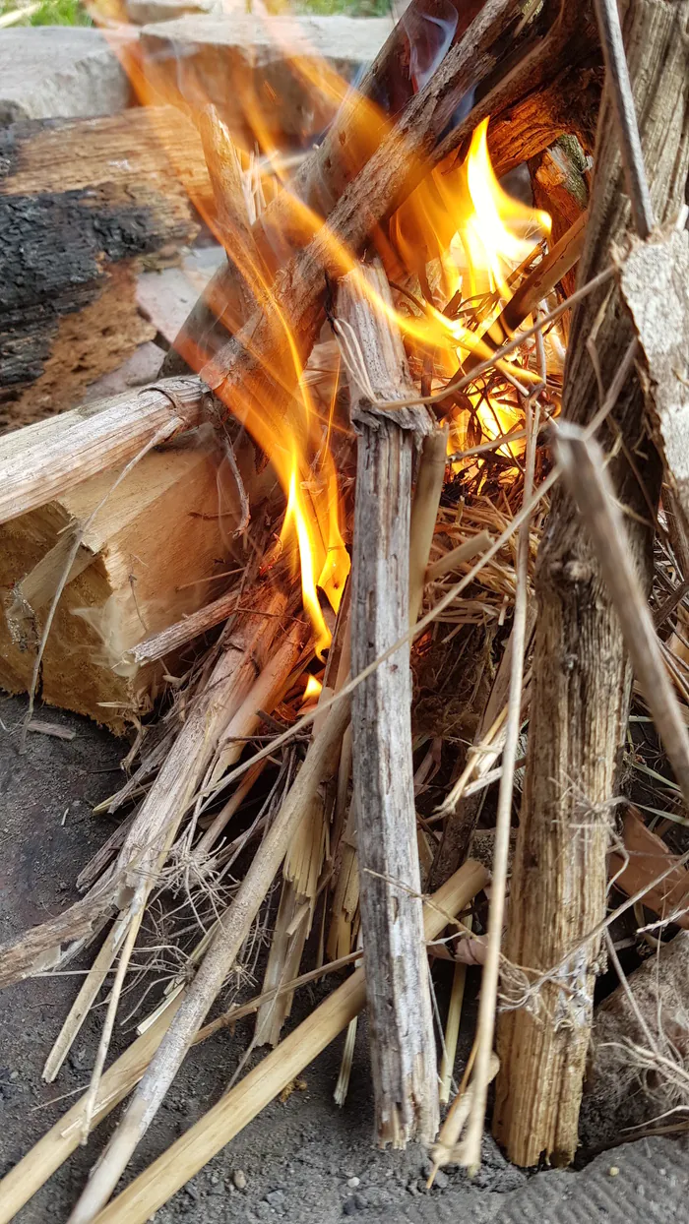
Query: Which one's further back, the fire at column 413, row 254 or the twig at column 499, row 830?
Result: fire
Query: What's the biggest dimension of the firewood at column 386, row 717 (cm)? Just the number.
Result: 29.9
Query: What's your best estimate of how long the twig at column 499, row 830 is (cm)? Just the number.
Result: 22.1
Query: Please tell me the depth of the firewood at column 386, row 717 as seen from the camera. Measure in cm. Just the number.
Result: 42.6
